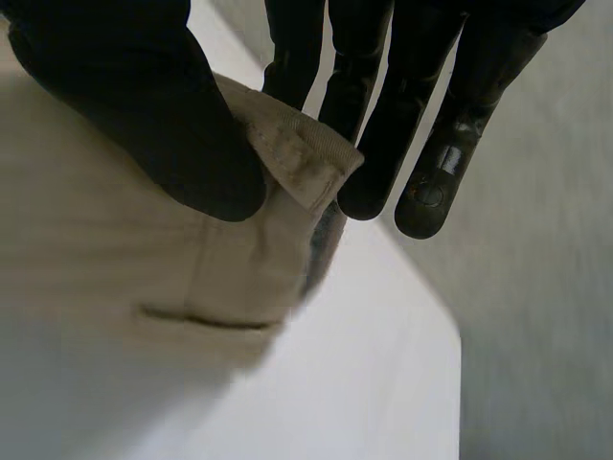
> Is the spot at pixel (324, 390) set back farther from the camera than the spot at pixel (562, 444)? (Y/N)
N
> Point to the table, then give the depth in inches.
(383, 384), 15.0 in
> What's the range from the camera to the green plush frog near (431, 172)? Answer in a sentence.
I can't tell, because I don't see any green plush frog.
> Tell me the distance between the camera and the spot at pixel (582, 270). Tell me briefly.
Somewhere near 22.6 in.
